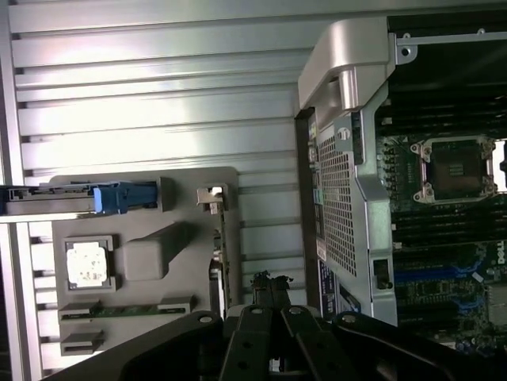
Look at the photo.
Not the length, the width: how wide is the CPU socket seen at <456, 164> (cm)?

8.3

I'd like the distance from the camera to the CPU socket seen at <456, 164>. Use cm.

35.4

